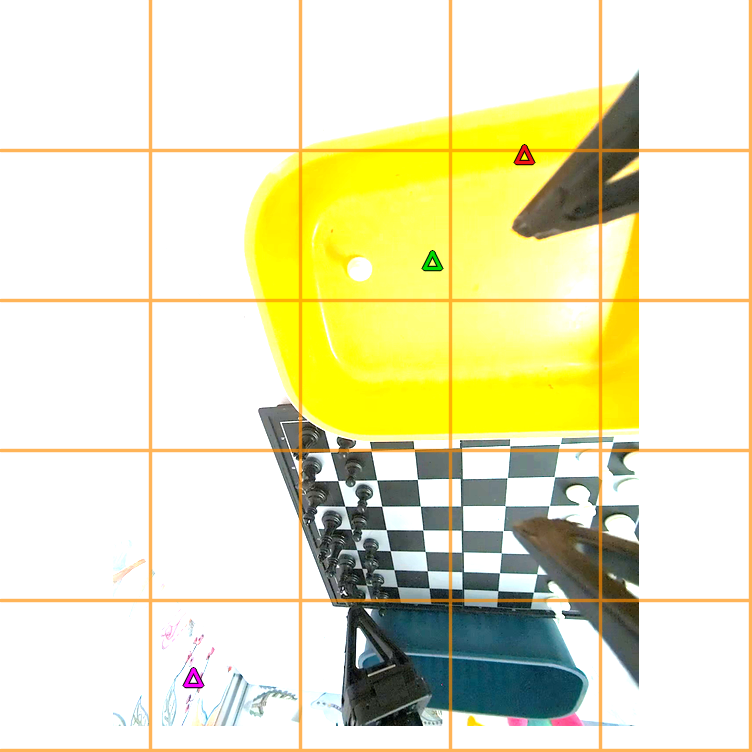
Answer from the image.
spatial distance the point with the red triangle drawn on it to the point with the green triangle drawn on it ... 6.9 centimeters
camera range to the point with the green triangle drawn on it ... 20.2 centimeters
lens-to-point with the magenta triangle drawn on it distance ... 53.2 centimeters
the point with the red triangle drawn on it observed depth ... 16.5 centimeters
